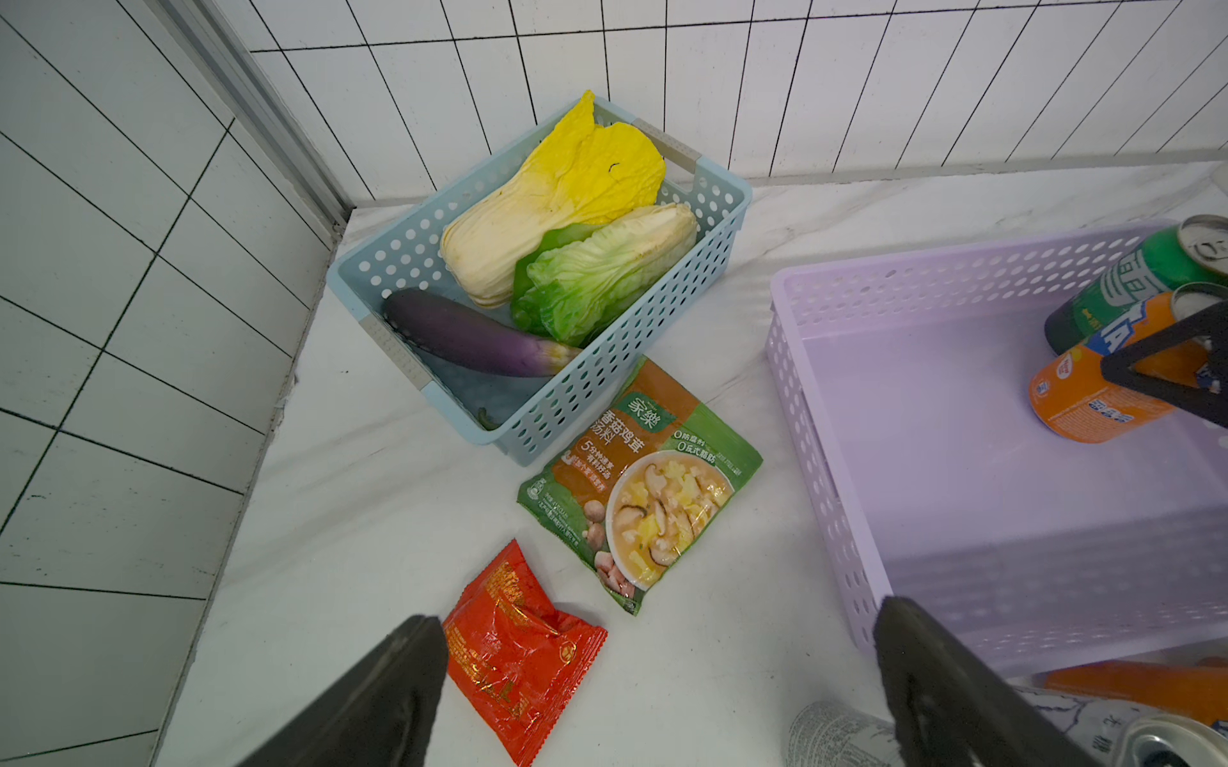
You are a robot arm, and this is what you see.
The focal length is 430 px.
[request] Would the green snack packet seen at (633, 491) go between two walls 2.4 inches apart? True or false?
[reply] false
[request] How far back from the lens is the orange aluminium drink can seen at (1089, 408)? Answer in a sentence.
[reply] From the viewpoint of this photo, the orange aluminium drink can seen at (1089, 408) is 30.5 centimeters away.
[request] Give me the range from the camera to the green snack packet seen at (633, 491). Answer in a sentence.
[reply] Measured from the camera, the green snack packet seen at (633, 491) is 32.3 centimeters away.
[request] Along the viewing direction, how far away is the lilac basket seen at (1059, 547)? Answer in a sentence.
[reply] From the lens, the lilac basket seen at (1059, 547) is about 30.9 centimeters away.
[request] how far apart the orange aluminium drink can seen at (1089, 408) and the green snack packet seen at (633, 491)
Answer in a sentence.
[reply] The direct distance between the orange aluminium drink can seen at (1089, 408) and the green snack packet seen at (633, 491) works out to 32.9 centimeters.
